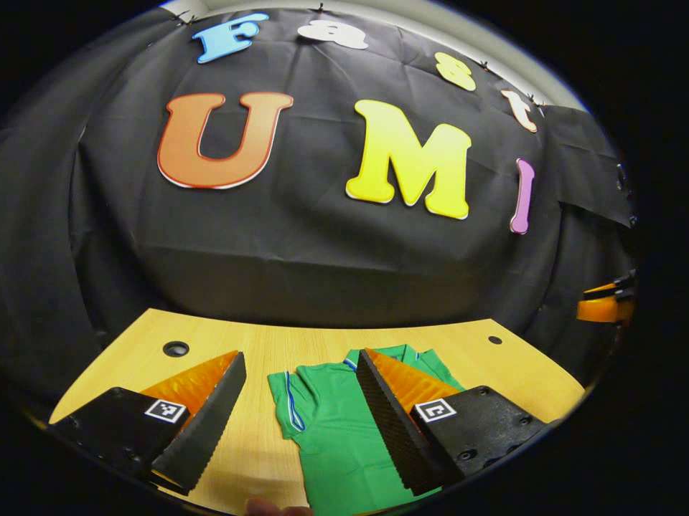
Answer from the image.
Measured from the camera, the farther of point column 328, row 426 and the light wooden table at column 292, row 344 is the light wooden table at column 292, row 344.
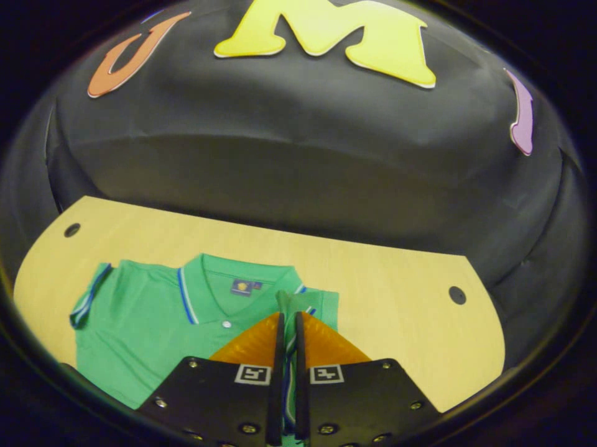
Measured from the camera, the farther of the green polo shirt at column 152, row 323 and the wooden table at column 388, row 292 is the wooden table.
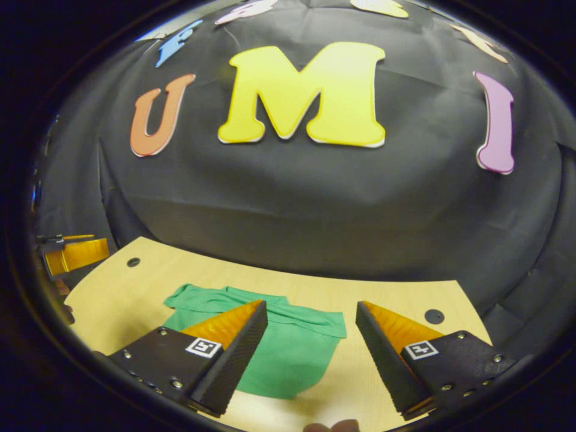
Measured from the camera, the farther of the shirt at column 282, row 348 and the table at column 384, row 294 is the table.
